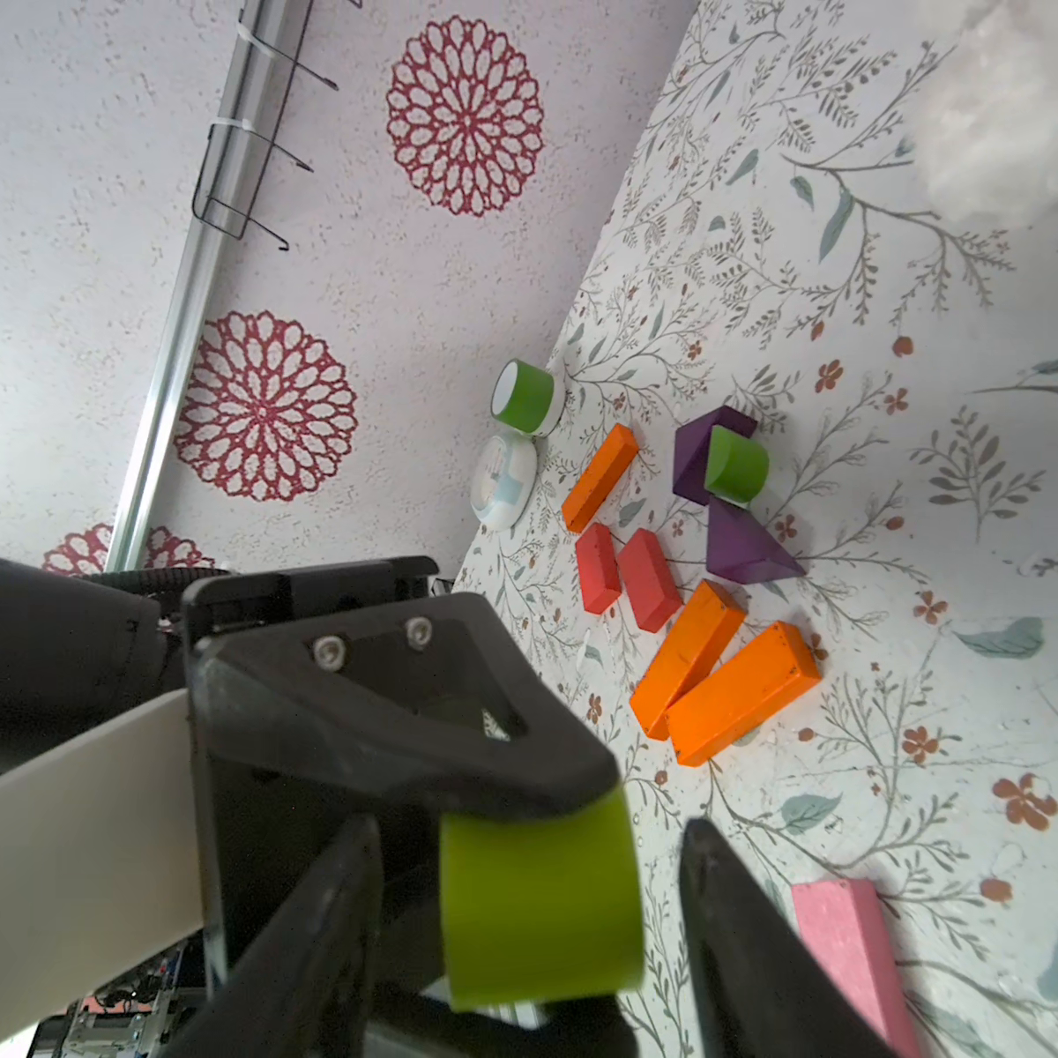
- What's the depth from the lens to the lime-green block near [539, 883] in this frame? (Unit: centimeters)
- ~8.5 cm.
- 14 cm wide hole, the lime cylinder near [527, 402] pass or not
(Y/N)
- Y.
